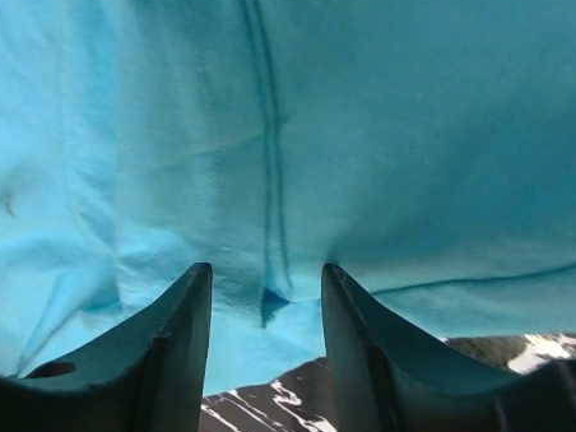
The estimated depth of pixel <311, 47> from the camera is 11.2cm.
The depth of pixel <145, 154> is 13.4cm.
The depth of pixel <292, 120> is 12.6cm.
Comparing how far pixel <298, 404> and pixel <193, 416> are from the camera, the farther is pixel <298, 404>.
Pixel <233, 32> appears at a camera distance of 11.2cm.
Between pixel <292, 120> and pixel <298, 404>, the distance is 18.8cm.
